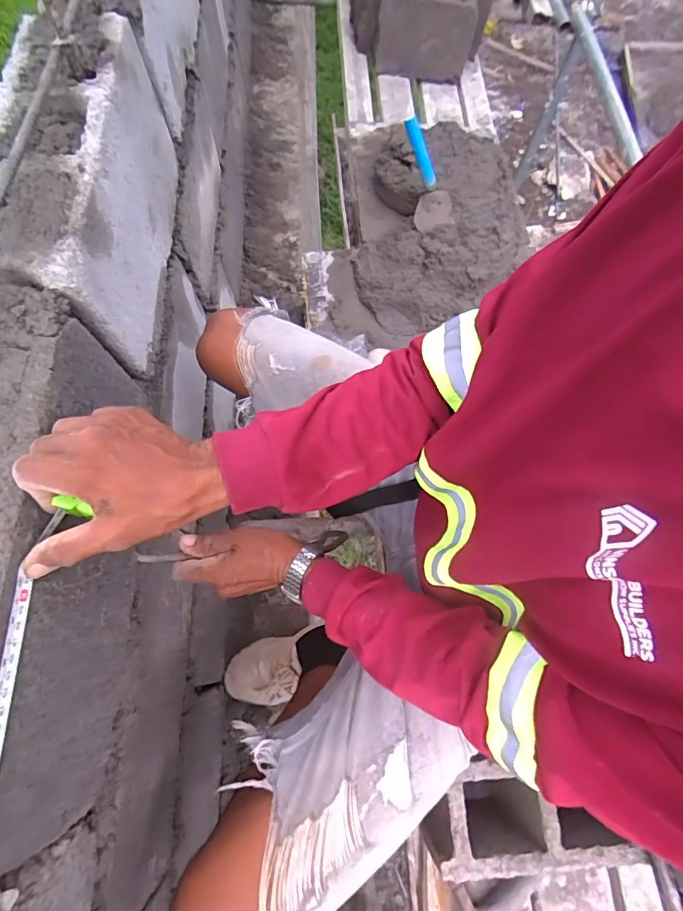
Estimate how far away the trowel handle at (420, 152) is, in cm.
97.2
